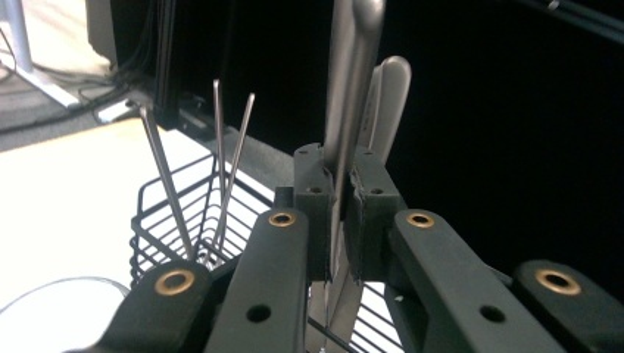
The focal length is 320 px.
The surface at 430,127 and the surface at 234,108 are 0.878 metres apart.
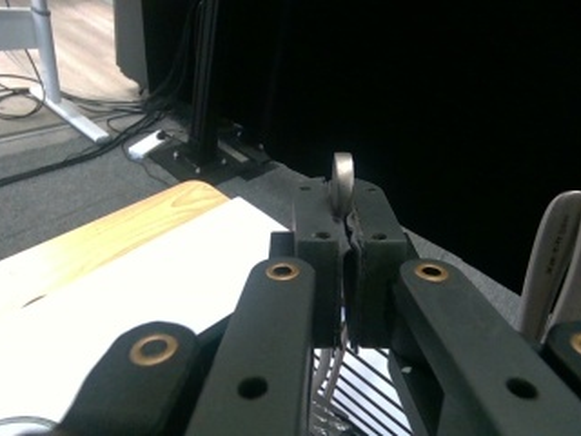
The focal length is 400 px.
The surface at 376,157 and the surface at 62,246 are 1.027 metres apart.
